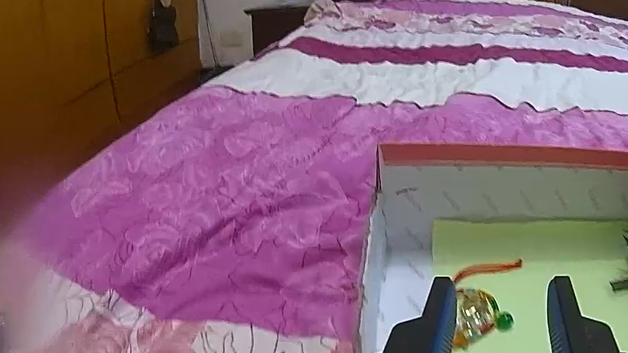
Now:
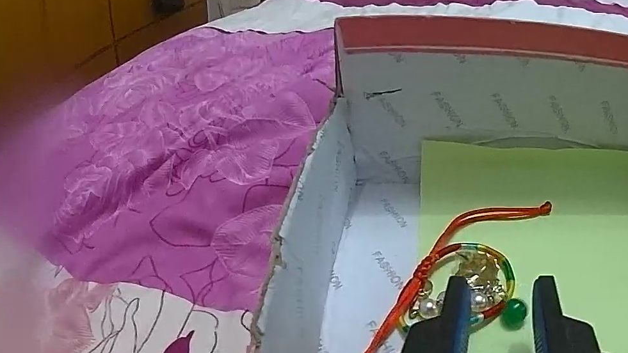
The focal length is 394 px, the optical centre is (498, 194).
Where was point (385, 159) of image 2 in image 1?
[406, 231]
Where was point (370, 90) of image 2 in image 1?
[399, 188]
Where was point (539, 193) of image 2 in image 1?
[514, 253]
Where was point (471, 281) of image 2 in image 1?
[469, 310]
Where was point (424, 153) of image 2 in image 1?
[435, 228]
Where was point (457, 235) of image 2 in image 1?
[460, 283]
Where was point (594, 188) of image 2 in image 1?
[552, 247]
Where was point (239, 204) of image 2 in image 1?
[298, 262]
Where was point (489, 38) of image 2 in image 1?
[478, 155]
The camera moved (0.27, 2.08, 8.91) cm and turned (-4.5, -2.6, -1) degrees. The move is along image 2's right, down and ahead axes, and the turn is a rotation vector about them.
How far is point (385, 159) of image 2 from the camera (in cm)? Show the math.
In image 1: (406, 231)
Lens distortion: small
Corrected for the turn = (406, 231) rotated by (4.5, 2.6, 1) degrees = (425, 198)
Parallax in x = 425 − 385 = 40 px
Pixels from centre = 425 − 498 = -73 px
Depth = (focal length × move right − pixels from centre × move ahead) / parallax = (394 × 0.27 − (-73) × 8.91) / 40 = (106.38 − (-650.43)) / 40 = 756.81 / 40 = 18.9 cm
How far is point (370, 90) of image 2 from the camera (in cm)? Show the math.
In image 1: (399, 188)
Lens distortion: too large to triangulate
Estimated depth ≈ 16.2 cm
